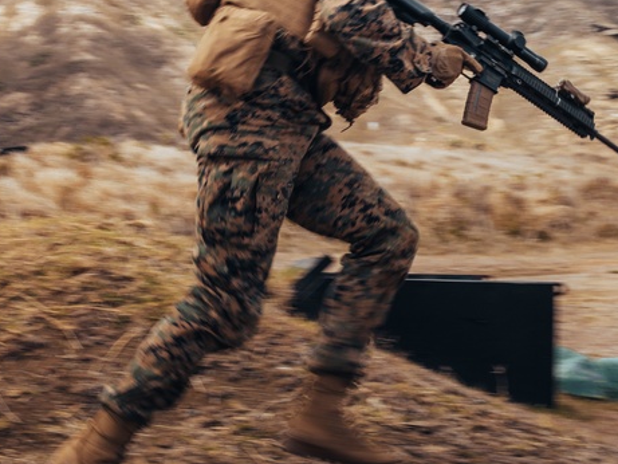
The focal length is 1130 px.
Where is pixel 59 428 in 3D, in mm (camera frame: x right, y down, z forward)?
(-954, 752, 4487)

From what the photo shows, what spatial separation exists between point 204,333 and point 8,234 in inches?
129

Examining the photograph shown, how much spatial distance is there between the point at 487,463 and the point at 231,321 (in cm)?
131

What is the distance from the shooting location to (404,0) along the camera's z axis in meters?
3.64

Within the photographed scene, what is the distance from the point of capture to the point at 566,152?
90.2 feet

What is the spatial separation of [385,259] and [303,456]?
0.76 m

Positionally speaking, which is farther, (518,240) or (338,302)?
(518,240)

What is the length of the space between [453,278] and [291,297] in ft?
3.07

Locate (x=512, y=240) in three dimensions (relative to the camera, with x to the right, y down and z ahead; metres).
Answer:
(2.71, 0.12, 14.94)

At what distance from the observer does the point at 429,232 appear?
1498cm

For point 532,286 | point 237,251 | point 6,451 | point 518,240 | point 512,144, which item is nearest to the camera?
point 237,251

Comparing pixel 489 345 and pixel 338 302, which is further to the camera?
pixel 489 345

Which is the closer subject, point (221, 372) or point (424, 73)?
point (424, 73)

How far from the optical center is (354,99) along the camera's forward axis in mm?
3688

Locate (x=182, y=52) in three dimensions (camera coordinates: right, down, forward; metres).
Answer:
(-3.79, -5.41, 34.37)

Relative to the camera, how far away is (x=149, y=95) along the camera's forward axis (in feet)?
95.4

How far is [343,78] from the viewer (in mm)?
3595

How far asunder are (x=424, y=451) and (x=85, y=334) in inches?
68.6

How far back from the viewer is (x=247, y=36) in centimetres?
341

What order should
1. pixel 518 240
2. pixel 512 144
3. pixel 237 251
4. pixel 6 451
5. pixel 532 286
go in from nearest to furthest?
1. pixel 237 251
2. pixel 6 451
3. pixel 532 286
4. pixel 518 240
5. pixel 512 144

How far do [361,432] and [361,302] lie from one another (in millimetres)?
875

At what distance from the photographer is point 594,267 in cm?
1243

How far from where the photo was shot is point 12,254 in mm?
5856
